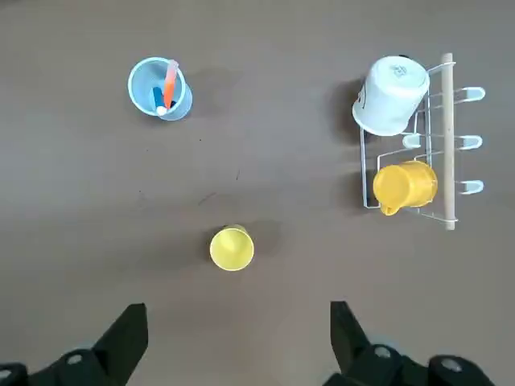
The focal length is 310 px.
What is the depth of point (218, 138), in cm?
59.9
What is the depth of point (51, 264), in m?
0.622
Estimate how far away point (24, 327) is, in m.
0.637
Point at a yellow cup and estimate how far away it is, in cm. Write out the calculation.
Location: (232, 248)
Endpoints: (214, 262), (250, 236)
Apparent span = sqrt((250 - 214)**2 + (262 - 236)**2) = 44 px
True span ~ 7.9 cm
Depth = focal length * true span / apparent span = 310 * 7.9 / 44 = 55.7 cm
